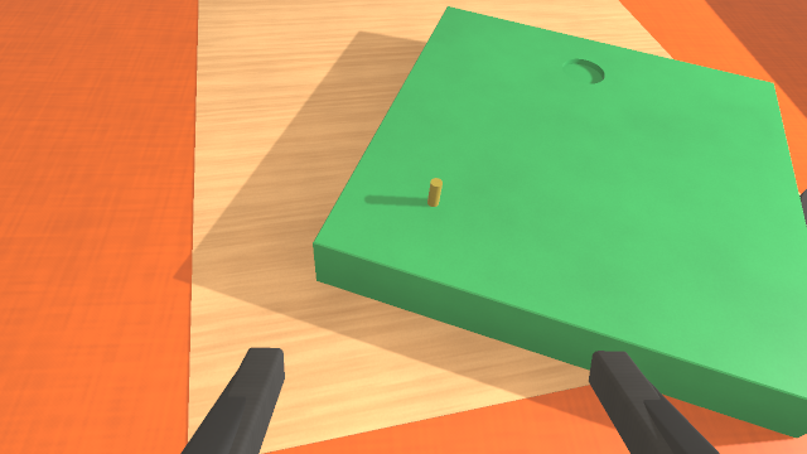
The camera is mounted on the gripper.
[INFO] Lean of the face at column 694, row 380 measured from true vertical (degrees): 0
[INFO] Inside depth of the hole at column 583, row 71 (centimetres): 0.3
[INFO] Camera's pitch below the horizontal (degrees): 51
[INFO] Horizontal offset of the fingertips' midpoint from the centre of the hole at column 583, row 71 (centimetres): 20.9
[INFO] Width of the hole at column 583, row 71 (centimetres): 2.2
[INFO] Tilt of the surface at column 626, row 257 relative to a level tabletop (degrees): 0
